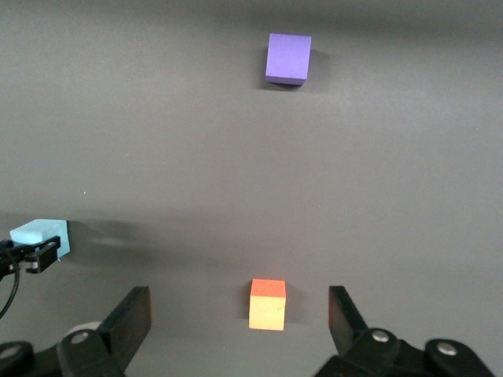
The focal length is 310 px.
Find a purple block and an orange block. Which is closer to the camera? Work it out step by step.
Purple block: at (288, 58), depth ≈ 43.7 cm
Orange block: at (267, 305), depth ≈ 51.0 cm
Depths: 43.7 < 51.0
Closer: purple block
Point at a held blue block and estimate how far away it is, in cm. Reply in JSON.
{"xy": [41, 236], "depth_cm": 50.0}
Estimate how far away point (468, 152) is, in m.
0.50
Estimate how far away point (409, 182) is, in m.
0.52
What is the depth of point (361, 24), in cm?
47.4
